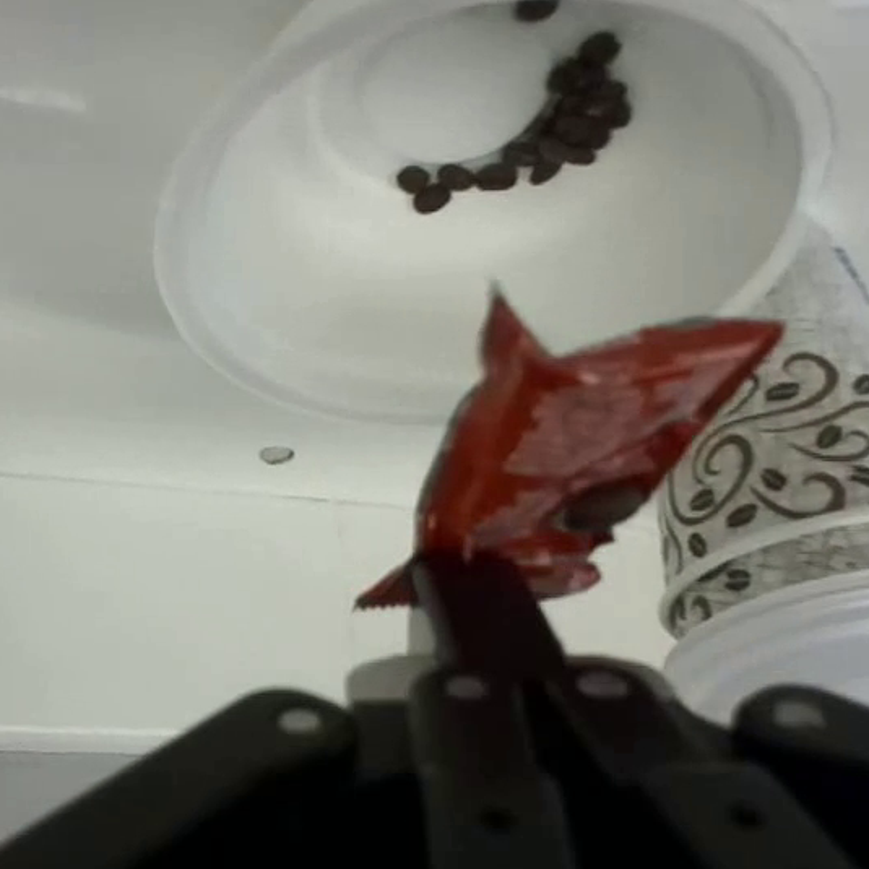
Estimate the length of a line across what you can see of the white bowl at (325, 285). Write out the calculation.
Real span ≈ 14.7 cm
Edge pixels: (158, 281), (791, 46)
Span in pixels = sqrt((791 - 158)^2 + (281 - 46)^2) = 675 px
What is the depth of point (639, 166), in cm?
33.3
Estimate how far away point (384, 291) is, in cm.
36.6
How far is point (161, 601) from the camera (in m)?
0.462
